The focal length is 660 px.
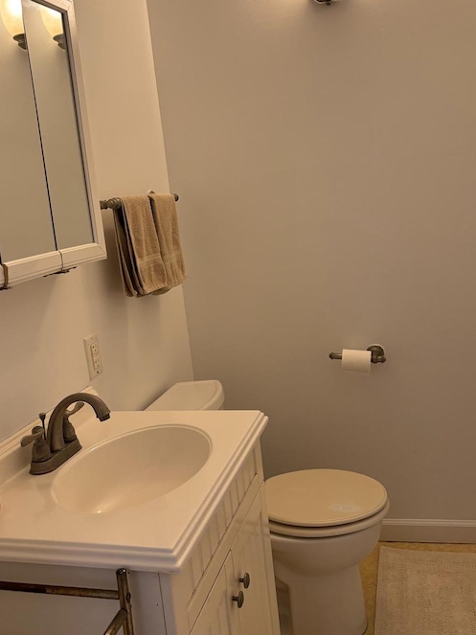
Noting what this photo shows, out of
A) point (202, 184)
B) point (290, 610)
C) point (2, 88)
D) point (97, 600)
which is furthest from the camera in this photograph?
point (202, 184)

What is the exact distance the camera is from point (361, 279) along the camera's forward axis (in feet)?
7.91

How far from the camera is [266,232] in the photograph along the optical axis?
2.47 m

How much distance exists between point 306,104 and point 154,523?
1.66 m

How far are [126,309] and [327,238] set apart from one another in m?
0.80

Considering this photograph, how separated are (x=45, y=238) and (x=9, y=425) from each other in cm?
43

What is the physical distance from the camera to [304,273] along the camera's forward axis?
96.9 inches

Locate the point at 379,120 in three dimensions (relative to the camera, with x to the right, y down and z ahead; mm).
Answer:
(495, -689, 2278)

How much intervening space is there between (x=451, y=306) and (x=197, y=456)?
1207mm

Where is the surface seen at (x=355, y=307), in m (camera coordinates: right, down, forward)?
(0.44, -0.04, 2.44)

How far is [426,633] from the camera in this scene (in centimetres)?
207

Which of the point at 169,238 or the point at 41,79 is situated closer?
the point at 41,79

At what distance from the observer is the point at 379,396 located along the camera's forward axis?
2.49 metres

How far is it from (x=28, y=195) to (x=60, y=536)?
2.42ft

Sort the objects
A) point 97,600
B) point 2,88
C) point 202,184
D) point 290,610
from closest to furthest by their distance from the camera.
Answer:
point 97,600
point 2,88
point 290,610
point 202,184

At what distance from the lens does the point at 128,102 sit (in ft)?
7.19

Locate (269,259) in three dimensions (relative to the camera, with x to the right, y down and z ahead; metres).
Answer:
(0.12, -0.22, 2.49)

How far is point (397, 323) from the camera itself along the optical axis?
2410 millimetres

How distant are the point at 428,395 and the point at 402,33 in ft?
4.19

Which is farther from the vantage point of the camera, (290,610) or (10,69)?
(290,610)

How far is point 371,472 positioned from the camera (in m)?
2.56

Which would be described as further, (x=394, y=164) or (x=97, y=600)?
(x=394, y=164)

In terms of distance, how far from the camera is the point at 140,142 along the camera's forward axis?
227 cm
